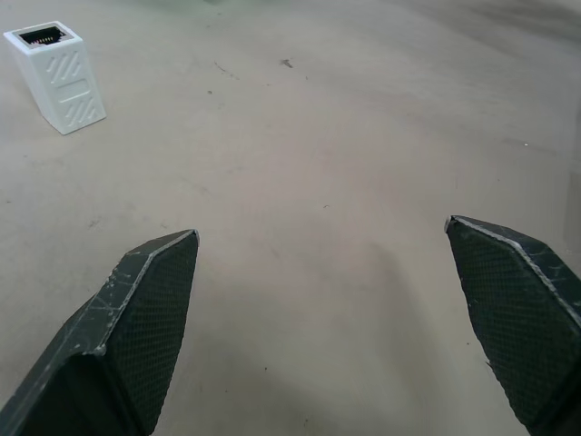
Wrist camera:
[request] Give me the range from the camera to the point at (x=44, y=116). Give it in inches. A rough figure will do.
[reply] 6 in
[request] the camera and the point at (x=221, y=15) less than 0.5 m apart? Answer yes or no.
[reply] yes
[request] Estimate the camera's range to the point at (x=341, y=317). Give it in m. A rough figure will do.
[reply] 0.11 m
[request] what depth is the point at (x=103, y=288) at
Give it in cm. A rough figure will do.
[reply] 7 cm
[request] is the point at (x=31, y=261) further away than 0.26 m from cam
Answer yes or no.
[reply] no
